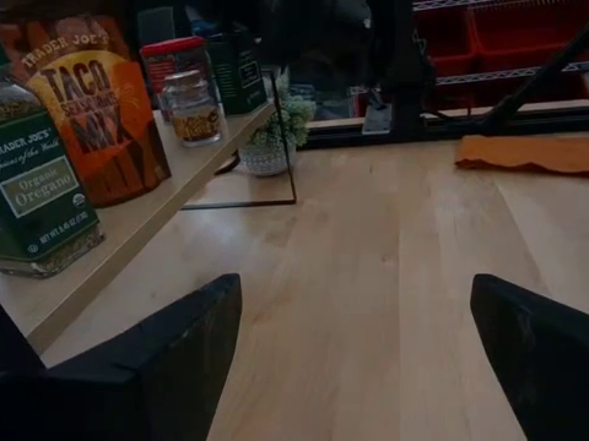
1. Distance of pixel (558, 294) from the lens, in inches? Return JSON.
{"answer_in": 13}
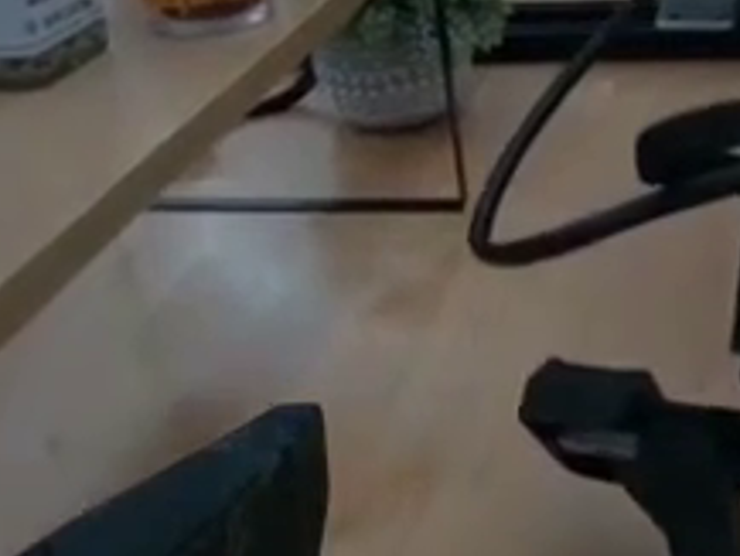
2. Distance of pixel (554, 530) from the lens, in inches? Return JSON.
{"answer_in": 14}
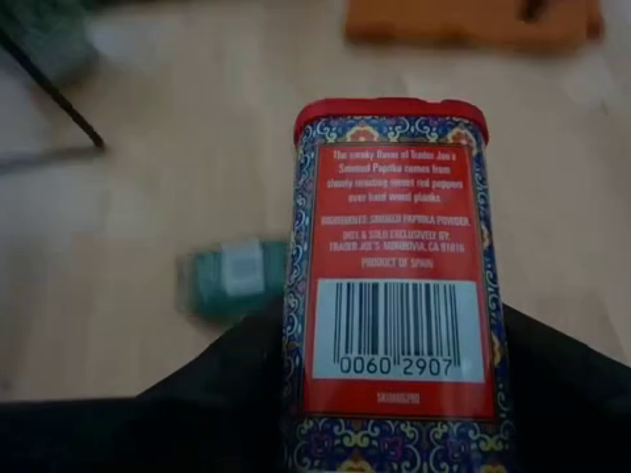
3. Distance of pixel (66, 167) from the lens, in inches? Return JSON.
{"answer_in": 15}
